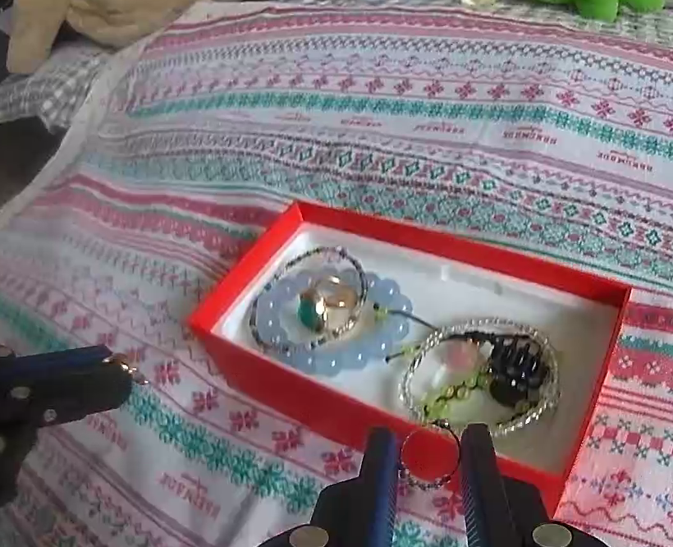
- point column 177, row 327/point column 430, row 0 farther from lens: Point column 430, row 0.
- d(point column 599, row 117, point column 430, row 0): 13.6 inches.
- closer to camera (point column 85, row 532 vs point column 599, row 117): Point column 85, row 532.
- measured depth of point column 144, row 487: 9.1 inches.
- distance from camera to point column 407, row 102: 16.0 inches.
- point column 638, row 524 depth estimate: 6.2 inches.
- Euclidean point column 144, row 487–point column 177, row 327: 3.7 inches.
